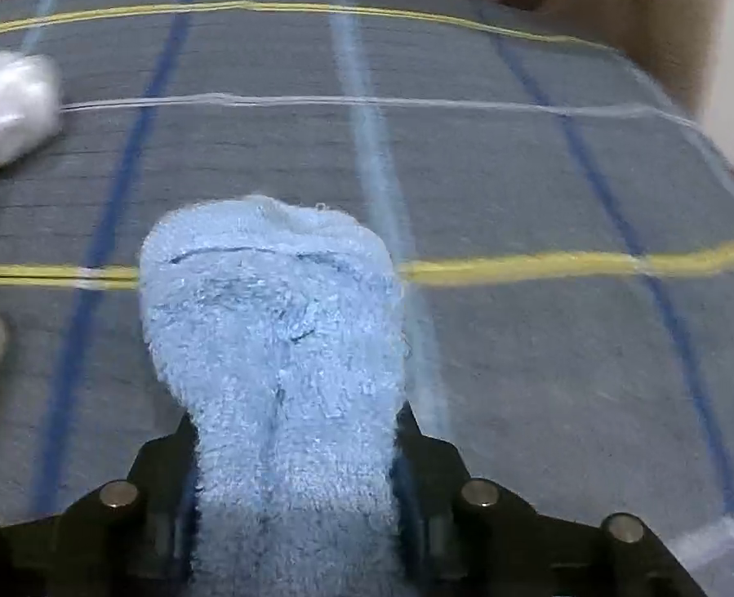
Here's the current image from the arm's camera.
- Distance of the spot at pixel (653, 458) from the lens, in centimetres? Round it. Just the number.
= 14
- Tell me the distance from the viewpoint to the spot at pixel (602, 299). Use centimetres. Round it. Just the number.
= 17
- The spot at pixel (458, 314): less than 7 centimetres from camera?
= No
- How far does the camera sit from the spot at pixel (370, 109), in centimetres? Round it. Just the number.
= 23
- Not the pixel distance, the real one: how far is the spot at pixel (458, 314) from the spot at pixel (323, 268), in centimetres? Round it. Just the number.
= 7
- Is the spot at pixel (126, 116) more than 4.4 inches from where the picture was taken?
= Yes
